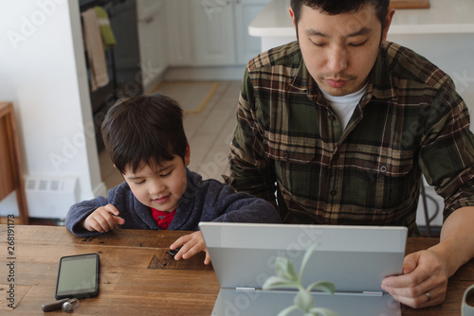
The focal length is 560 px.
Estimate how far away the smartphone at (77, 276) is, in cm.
105.6
